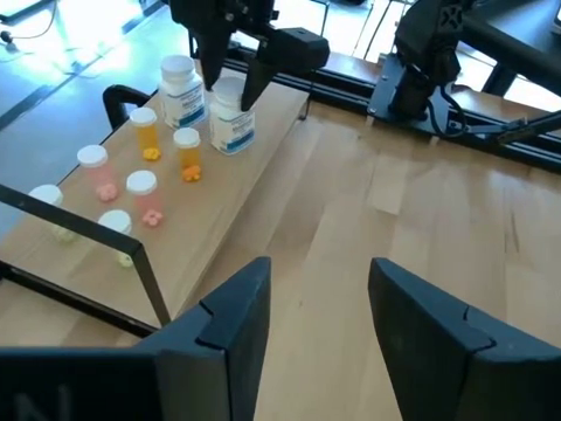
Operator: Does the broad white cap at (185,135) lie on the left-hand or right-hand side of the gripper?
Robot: Left
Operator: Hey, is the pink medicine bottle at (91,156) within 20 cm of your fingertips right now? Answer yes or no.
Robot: No
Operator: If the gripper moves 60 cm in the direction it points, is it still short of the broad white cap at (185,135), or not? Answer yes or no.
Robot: No
